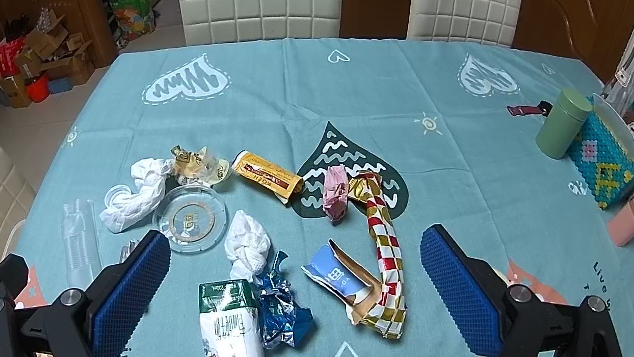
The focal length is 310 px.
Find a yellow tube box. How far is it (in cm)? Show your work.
Position in the image: (267, 180)
Edge pixels: (237, 155), (296, 193)
Span in pixels = sqrt((296 - 237)^2 + (193 - 155)^2) = 70 px
Actual span: about 8.7 cm
Depth = focal length * actual span / span in pixels = 310 * 8.7 / 70 = 38.5 cm
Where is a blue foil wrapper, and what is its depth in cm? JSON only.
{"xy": [285, 312], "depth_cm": 24.7}
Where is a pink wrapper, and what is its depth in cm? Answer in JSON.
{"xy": [335, 198], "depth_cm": 32.0}
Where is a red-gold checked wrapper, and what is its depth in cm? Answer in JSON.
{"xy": [385, 254], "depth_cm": 26.6}
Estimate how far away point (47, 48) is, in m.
1.670
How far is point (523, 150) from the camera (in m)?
0.420
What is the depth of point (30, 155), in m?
1.441
